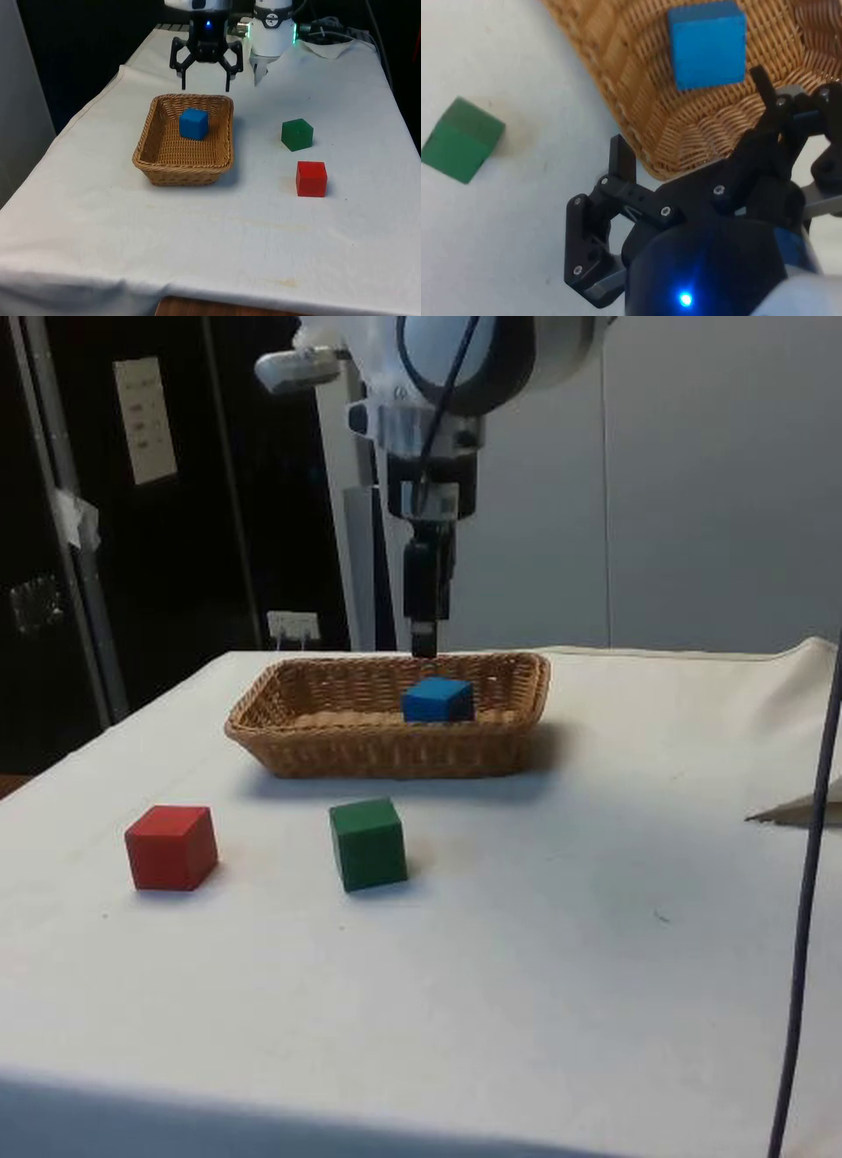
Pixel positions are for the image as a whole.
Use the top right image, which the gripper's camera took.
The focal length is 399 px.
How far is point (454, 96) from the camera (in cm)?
37.2
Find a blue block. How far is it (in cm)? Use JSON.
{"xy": [708, 43], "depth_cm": 28.1}
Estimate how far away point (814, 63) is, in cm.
33.7
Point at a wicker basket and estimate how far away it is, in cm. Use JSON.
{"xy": [618, 59], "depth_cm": 31.8}
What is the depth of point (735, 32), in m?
0.28
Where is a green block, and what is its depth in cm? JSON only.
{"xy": [462, 140], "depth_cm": 34.1}
